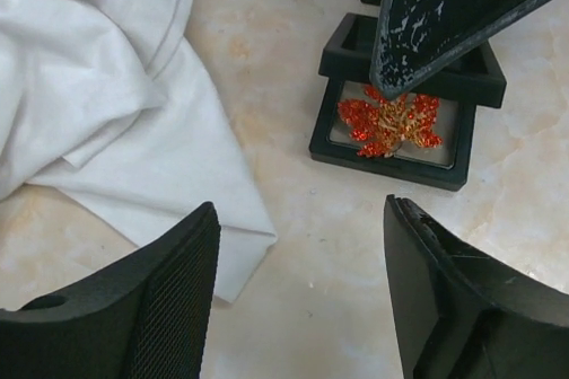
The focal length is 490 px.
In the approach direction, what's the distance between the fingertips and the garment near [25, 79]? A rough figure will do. 0.08 meters forward.
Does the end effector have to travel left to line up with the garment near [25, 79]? yes
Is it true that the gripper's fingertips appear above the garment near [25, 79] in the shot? No.
